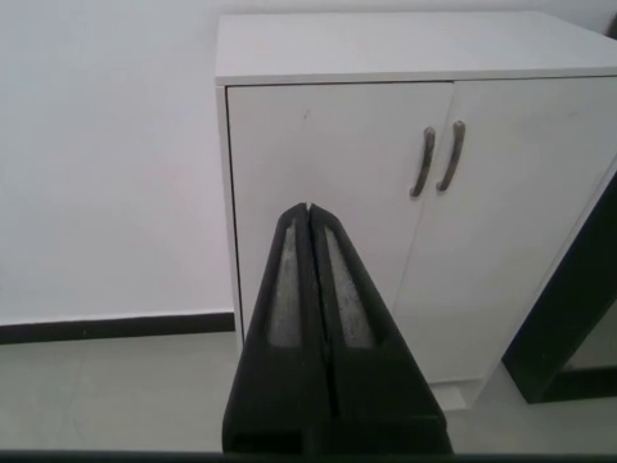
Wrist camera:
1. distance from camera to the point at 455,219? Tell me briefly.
Somewhere near 0.588 m.
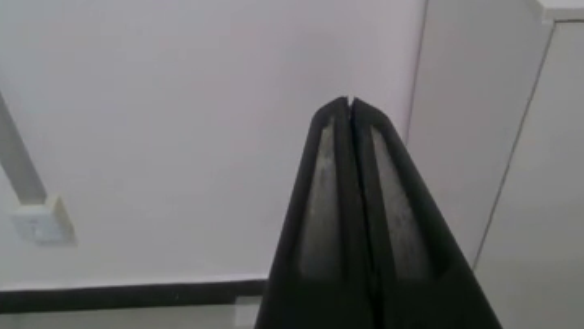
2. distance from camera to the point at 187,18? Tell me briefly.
Somewhere near 0.633 m.
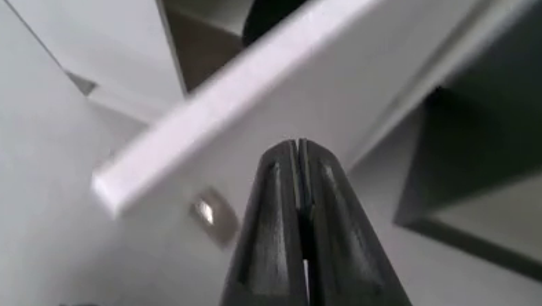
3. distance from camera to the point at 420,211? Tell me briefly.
Somewhere near 0.901 m.
